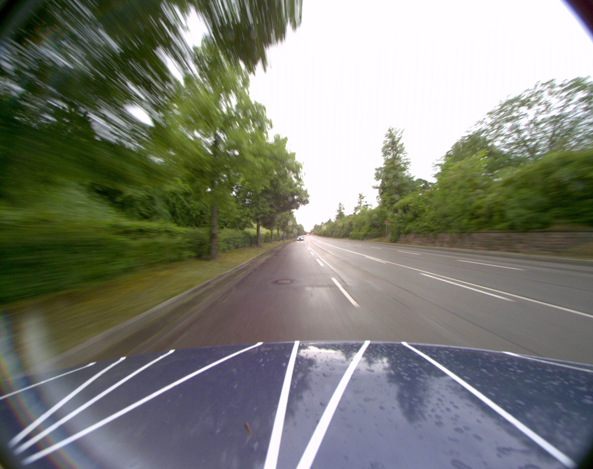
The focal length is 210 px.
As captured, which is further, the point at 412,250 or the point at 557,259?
the point at 412,250

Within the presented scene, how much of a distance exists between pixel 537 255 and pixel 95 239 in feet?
56.7

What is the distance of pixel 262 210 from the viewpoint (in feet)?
56.5

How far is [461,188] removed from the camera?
1511 centimetres

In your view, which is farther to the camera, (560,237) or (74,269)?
(560,237)

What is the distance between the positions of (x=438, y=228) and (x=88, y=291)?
72.4ft

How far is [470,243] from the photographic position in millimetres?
14334

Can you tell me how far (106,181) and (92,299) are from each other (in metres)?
2.56

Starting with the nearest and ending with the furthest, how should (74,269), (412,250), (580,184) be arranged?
(74,269)
(580,184)
(412,250)

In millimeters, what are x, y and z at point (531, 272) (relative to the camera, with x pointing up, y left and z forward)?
(-1328, -8688, 7730)

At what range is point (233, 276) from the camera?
312 inches

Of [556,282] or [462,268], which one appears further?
[462,268]

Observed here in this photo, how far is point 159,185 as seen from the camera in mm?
3654

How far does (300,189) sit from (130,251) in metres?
13.3

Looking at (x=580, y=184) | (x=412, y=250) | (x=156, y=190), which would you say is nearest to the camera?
(x=156, y=190)

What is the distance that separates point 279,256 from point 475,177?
16.6m

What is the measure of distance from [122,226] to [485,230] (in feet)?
68.0

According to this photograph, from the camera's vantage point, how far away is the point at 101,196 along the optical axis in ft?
9.33

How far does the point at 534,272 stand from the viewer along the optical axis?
776 centimetres

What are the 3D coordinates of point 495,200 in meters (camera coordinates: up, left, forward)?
(2.21, -12.25, 12.89)

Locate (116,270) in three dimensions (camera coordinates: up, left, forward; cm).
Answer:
(-79, 431, 495)

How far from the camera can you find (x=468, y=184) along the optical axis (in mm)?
18480

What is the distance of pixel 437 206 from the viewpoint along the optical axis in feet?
55.5
